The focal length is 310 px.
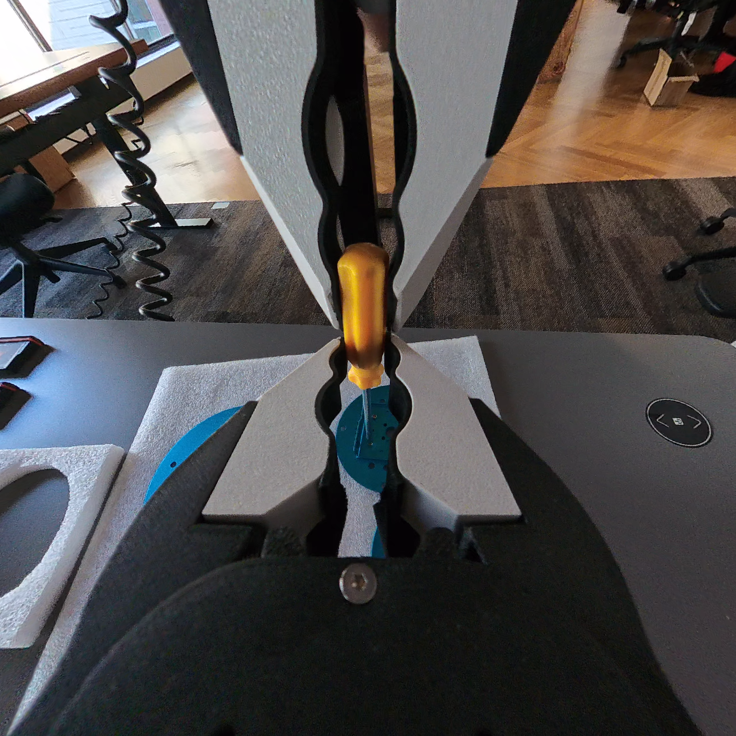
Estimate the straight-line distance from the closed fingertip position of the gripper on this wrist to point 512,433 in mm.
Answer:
86

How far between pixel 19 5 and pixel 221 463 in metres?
4.933

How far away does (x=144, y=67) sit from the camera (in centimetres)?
342.4

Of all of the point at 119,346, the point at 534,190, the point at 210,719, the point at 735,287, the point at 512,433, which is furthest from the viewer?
the point at 534,190

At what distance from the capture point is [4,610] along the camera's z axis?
0.580 feet

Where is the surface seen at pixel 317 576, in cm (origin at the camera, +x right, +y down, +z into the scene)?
(-0.8, 3.4, 5.1)

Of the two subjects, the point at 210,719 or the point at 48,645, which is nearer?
the point at 210,719

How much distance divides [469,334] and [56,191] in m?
3.619

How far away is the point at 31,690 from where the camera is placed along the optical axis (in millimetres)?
163

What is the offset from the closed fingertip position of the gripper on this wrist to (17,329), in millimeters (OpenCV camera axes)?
(-397, -29, 198)

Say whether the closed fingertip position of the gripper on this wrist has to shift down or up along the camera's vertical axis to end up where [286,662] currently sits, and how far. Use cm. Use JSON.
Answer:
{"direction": "down", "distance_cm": 5.5}

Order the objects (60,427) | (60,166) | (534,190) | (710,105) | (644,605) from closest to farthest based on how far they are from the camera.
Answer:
(644,605) < (60,427) < (534,190) < (710,105) < (60,166)

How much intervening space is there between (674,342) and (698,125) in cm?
279.4

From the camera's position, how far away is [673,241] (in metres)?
1.318

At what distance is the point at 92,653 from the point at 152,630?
0.034 feet

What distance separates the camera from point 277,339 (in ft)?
0.953

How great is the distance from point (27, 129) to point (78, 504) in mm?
1420

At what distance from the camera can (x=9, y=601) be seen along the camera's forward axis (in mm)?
179

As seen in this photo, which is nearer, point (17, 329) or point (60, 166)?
point (17, 329)

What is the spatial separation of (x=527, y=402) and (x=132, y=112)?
59.5 centimetres

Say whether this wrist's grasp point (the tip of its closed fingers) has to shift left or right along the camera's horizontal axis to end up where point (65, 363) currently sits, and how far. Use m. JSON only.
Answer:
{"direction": "left", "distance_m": 0.301}

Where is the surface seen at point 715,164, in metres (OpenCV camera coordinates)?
(1.809, -1.061, 1.608)

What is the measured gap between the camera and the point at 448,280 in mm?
1339

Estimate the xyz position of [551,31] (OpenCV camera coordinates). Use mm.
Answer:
(38, -70, 64)

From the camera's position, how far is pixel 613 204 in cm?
151.3

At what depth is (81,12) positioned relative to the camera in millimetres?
3057

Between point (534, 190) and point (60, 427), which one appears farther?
point (534, 190)
